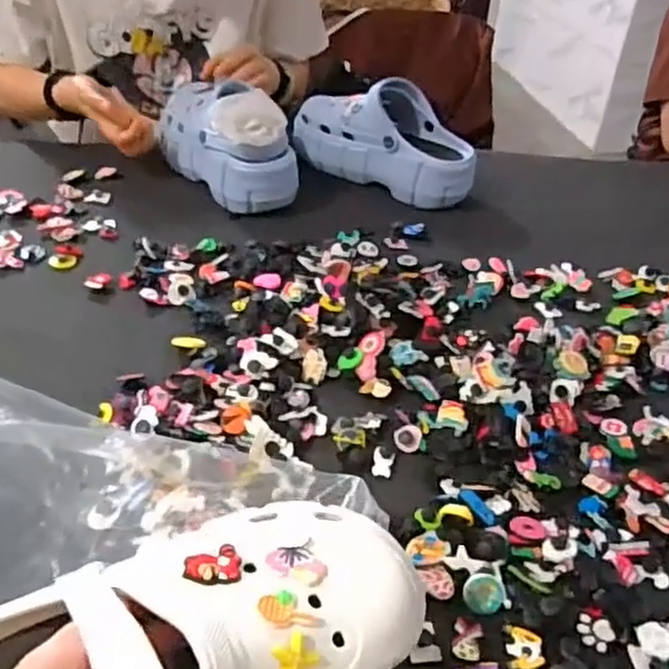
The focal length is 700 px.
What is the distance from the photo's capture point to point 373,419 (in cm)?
58.2

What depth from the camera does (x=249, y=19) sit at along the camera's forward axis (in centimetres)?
109.8

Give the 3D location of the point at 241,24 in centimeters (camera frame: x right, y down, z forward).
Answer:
(-14.1, -47.4, 109.7)

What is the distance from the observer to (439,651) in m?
0.43

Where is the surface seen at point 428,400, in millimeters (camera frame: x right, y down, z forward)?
(83, 58, 610)

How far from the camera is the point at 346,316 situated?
0.67m

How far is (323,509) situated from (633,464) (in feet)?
0.96

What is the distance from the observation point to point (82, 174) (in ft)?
2.92

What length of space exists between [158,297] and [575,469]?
0.42 m

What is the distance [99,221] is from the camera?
2.664 ft

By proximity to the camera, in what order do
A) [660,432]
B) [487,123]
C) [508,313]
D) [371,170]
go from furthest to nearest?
[487,123]
[371,170]
[508,313]
[660,432]

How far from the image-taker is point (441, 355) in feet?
2.16

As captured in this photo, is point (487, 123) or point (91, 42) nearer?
point (91, 42)

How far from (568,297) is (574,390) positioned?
18.2 centimetres

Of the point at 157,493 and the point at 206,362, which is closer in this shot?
the point at 157,493

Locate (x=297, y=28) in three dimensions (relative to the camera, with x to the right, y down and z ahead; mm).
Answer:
(-60, -506, 1183)

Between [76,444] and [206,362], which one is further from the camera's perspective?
[206,362]

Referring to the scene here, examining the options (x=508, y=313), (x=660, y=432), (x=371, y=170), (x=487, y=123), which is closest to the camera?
(x=660, y=432)

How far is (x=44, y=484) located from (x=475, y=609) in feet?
0.99

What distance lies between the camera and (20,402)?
20.46 inches

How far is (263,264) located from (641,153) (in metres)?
0.95

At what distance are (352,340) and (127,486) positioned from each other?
0.799ft

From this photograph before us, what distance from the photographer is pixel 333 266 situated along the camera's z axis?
2.414 ft
